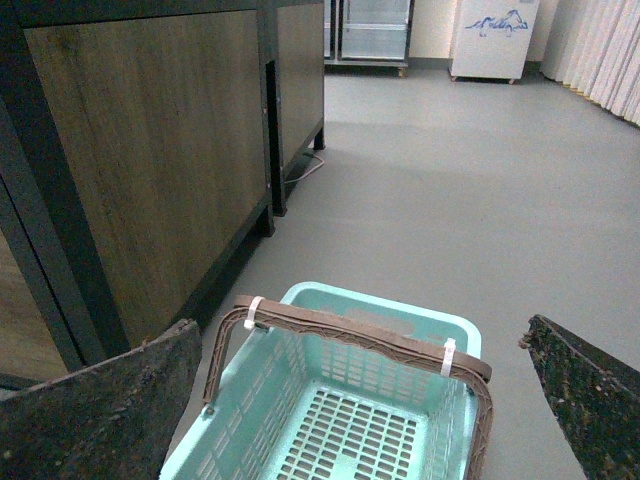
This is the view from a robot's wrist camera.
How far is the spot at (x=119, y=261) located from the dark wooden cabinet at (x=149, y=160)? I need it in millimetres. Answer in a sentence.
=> The direct distance between the spot at (x=119, y=261) and the dark wooden cabinet at (x=149, y=160) works out to 141 millimetres.
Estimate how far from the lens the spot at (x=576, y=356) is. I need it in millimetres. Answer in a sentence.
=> The camera is separated from the spot at (x=576, y=356) by 83 millimetres.
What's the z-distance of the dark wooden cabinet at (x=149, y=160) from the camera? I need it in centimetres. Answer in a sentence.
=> The depth of the dark wooden cabinet at (x=149, y=160) is 53.2 centimetres.
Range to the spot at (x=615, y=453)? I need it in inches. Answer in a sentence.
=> The spot at (x=615, y=453) lies at roughly 2.9 inches from the camera.
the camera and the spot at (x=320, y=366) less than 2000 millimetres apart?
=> Yep.
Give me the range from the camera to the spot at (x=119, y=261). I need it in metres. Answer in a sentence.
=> Measured from the camera, the spot at (x=119, y=261) is 0.490 metres away.
